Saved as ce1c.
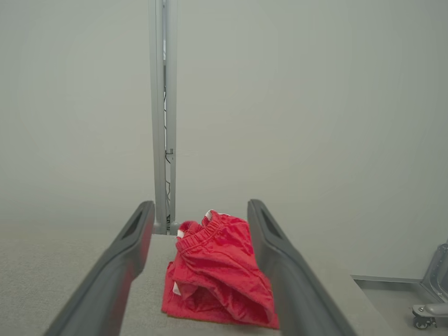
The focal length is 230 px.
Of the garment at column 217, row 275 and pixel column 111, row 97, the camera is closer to the garment at column 217, row 275.
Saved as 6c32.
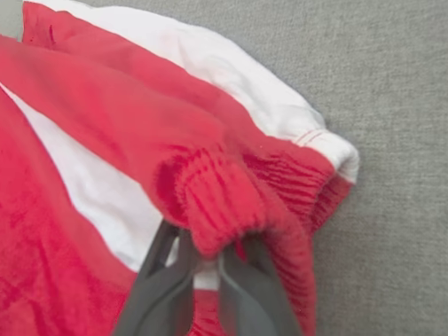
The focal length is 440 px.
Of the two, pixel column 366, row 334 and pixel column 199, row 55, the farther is pixel column 199, row 55.
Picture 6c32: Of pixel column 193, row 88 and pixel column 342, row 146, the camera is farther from pixel column 193, row 88.
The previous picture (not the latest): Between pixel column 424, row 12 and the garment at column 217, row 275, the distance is 85.4 cm.
